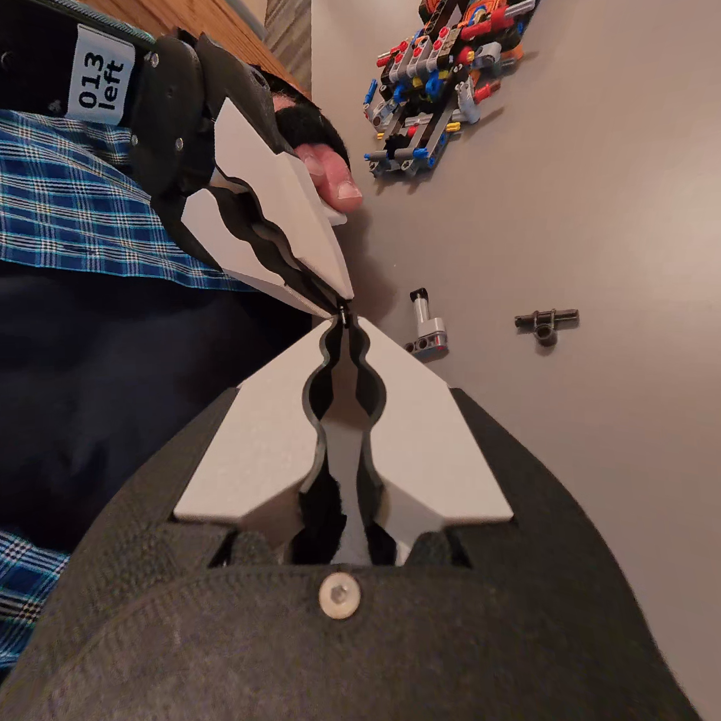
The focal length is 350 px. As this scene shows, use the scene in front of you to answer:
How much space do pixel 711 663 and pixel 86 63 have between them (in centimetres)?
30.9

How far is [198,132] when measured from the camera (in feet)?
0.524

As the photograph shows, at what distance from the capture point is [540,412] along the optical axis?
0.488ft

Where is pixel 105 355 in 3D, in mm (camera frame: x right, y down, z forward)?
(-154, -3, 203)

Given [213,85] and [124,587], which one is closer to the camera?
[124,587]

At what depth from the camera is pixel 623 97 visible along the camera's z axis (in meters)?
0.166

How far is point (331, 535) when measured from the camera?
0.194 m

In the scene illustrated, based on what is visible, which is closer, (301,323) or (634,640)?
(634,640)

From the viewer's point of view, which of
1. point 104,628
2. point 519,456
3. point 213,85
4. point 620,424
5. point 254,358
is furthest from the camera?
point 254,358

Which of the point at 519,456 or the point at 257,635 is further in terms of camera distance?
the point at 519,456

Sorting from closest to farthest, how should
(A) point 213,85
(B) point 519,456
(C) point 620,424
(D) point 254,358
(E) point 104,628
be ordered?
(E) point 104,628 < (B) point 519,456 < (C) point 620,424 < (A) point 213,85 < (D) point 254,358

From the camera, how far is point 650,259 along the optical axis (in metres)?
0.140

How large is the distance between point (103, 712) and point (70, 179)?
0.289 m

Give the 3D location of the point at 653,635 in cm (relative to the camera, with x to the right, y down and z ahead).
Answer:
(8.8, 8.3, 11.1)

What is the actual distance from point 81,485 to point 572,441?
0.770 feet

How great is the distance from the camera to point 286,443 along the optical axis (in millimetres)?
78

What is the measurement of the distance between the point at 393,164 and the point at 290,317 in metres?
0.133

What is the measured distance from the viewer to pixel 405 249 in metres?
0.225

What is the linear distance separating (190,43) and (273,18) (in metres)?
4.739

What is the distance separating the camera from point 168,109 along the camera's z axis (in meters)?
0.163

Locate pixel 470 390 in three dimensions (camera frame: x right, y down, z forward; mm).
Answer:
(52, 14, 170)

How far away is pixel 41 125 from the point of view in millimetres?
225

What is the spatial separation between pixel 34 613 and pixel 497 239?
0.934 feet
